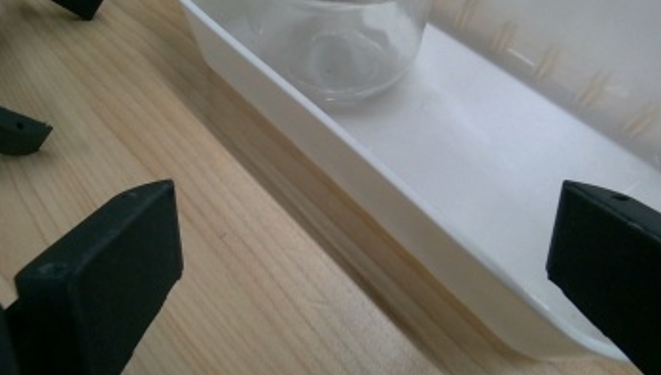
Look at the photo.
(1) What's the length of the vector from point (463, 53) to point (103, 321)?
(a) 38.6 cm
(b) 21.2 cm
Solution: (b)
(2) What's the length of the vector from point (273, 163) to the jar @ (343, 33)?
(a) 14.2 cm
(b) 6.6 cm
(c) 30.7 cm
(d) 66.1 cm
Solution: (b)
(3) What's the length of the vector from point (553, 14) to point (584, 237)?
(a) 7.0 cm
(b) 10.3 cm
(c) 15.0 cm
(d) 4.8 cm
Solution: (c)
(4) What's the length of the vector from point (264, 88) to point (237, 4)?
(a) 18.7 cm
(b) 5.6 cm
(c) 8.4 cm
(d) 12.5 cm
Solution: (c)
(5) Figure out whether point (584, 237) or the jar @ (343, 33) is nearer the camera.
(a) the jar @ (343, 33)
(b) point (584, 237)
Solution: (b)
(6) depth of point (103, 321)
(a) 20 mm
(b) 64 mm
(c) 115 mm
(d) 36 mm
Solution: (b)
